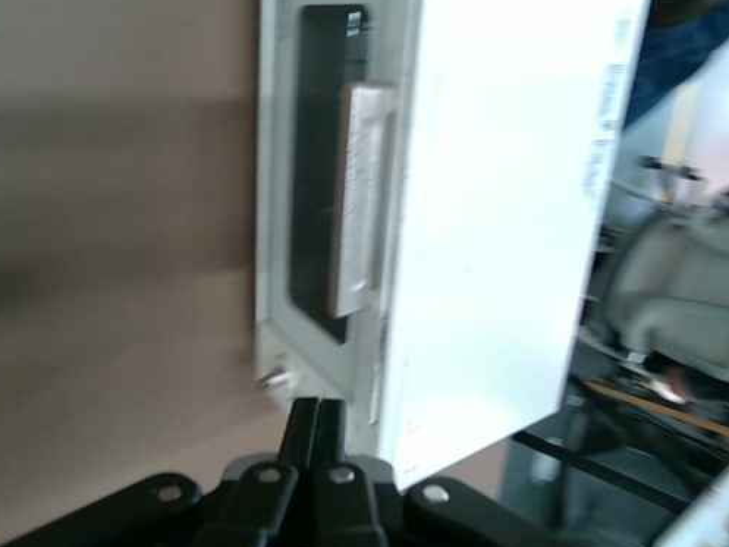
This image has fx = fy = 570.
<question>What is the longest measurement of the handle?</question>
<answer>~13.3 centimetres</answer>
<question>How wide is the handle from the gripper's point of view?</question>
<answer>~2.5 centimetres</answer>
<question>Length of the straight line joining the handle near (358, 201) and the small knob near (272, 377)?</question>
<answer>~20.9 centimetres</answer>
